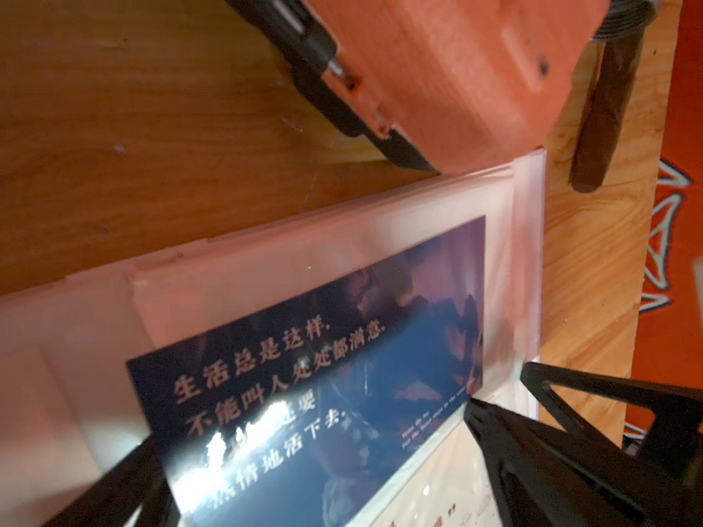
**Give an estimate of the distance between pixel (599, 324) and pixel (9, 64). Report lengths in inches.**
Estimated: 15.0 inches.

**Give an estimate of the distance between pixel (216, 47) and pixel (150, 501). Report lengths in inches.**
Estimated: 4.7 inches.

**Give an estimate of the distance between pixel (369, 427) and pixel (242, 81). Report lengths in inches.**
Estimated: 5.1 inches.

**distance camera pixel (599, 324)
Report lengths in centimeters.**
The depth is 27.7 centimeters.

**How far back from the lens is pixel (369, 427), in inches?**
It's roughly 4.9 inches from the lens.

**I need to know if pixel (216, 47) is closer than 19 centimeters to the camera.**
yes

